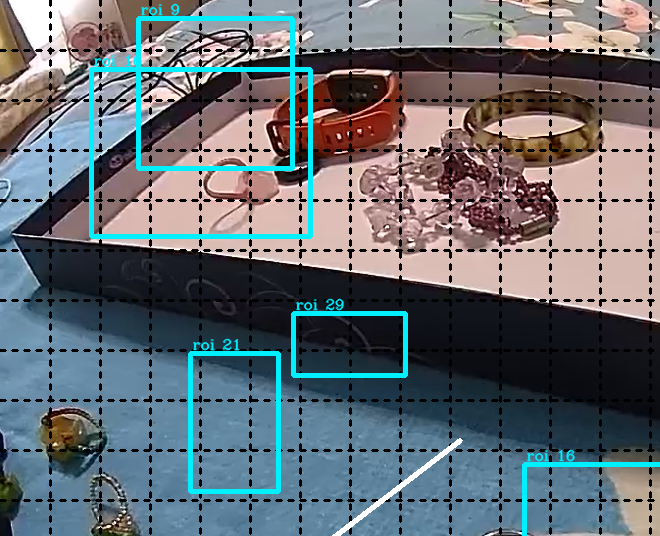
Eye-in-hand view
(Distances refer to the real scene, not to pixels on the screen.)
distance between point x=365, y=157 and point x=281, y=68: 4.9 inches
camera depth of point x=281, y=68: 14.7 inches
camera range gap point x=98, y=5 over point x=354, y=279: 86.3 inches
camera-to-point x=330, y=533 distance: 5.3 inches
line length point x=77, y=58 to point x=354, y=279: 107.5 inches
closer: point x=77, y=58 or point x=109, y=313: Point x=109, y=313
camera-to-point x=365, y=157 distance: 11.2 inches
